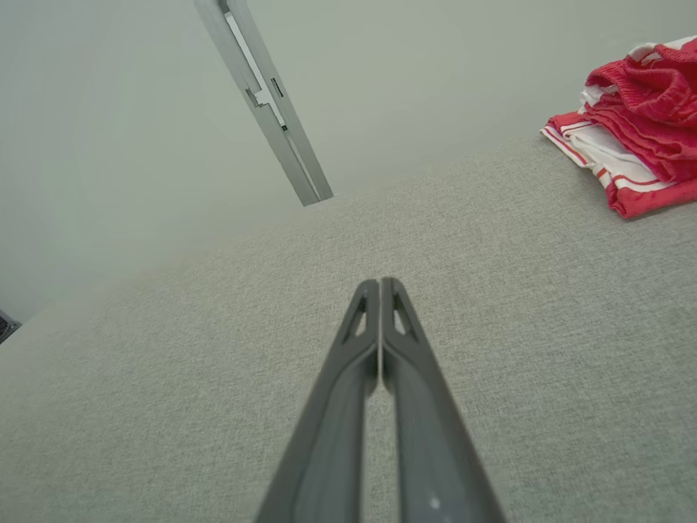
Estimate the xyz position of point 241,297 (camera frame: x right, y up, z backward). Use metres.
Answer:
(-0.099, -0.034, -0.342)

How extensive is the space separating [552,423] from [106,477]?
0.279 meters

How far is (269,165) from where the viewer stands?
0.787 m

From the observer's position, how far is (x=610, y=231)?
23.4 cm

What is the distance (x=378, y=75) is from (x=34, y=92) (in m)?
0.681

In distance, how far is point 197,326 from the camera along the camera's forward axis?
0.332 meters

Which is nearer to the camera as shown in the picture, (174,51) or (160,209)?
(174,51)

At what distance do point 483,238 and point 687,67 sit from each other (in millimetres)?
181

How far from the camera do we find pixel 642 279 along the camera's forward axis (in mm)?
197

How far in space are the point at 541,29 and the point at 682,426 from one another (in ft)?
2.325

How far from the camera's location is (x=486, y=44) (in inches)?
25.01

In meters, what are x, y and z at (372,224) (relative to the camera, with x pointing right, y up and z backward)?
(0.025, 0.037, -0.361)

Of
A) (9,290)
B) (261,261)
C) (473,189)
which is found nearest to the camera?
(473,189)

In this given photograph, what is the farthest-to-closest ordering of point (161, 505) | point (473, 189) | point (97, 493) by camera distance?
point (473, 189), point (97, 493), point (161, 505)

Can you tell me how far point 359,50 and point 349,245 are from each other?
0.482 metres

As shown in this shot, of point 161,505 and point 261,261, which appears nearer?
point 161,505

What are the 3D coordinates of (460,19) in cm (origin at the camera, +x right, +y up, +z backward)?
(19.7, 42.4, -61.5)

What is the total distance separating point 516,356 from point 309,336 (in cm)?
14.0

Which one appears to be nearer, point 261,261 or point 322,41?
point 261,261

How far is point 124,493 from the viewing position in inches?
9.01

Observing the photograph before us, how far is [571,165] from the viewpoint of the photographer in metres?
0.314

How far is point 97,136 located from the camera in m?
0.762

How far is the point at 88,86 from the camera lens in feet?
2.311
